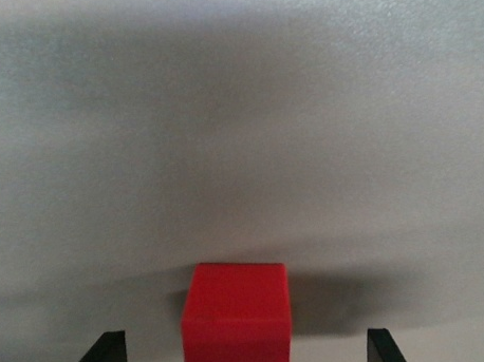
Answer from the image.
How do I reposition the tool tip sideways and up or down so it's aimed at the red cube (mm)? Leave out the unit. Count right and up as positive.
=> -1, 19
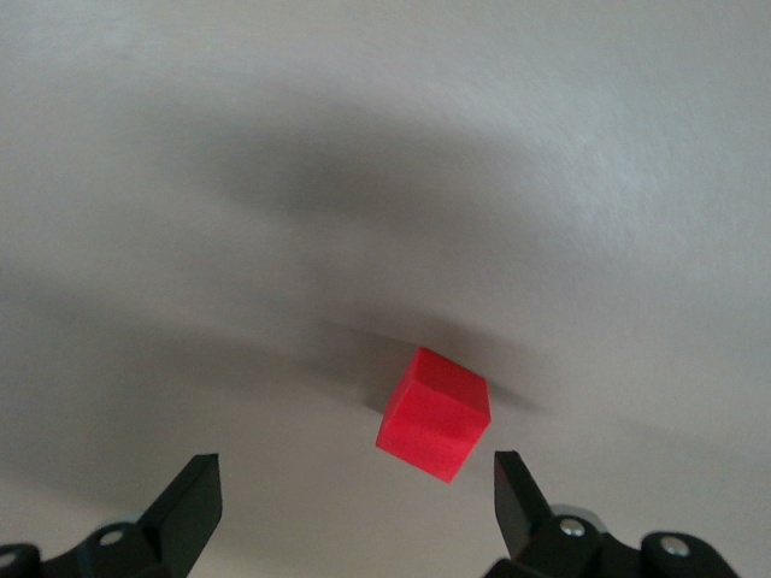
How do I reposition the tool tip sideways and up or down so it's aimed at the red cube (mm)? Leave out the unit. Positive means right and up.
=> 30, 10
